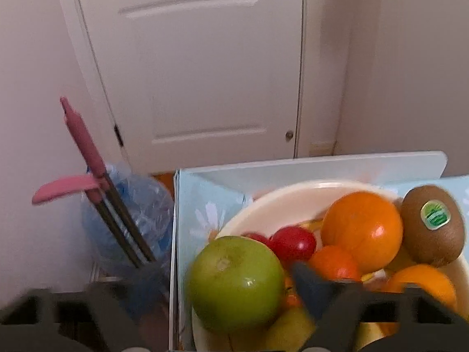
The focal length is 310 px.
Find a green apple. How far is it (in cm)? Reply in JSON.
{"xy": [235, 279], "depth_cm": 14.4}
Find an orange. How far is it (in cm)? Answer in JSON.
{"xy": [363, 223], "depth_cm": 18.8}
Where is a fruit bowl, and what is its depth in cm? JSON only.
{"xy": [304, 201], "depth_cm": 23.9}
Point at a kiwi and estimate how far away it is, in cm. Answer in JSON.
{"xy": [434, 225], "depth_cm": 16.8}
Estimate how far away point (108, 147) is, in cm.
126.0
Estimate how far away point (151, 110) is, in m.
1.17
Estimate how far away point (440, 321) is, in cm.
7.1
